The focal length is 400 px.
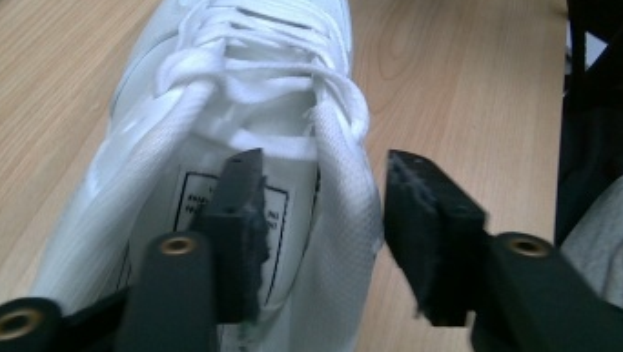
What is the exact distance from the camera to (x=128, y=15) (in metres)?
0.216

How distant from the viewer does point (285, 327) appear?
0.113 metres

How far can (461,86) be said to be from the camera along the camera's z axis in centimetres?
27.1

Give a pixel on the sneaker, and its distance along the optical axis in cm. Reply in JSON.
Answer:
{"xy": [252, 41], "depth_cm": 12.6}

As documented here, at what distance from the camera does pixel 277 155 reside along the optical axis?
11.5 cm

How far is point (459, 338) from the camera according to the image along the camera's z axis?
194 mm

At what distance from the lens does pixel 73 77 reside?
0.624 ft

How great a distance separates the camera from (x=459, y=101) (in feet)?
0.866

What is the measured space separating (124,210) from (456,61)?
10.08 inches

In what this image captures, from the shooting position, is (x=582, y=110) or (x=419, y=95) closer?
(x=419, y=95)

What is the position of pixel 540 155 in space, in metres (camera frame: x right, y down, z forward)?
(0.148, -0.013, 0.265)

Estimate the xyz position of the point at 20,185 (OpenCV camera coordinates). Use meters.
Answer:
(-0.125, 0.004, 0.162)

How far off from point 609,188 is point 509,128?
0.087 m

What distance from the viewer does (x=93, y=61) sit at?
0.197 m

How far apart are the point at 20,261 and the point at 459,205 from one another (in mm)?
164

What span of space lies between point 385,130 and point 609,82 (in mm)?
207

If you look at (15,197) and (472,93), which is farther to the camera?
(472,93)

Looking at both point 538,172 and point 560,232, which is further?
point 560,232
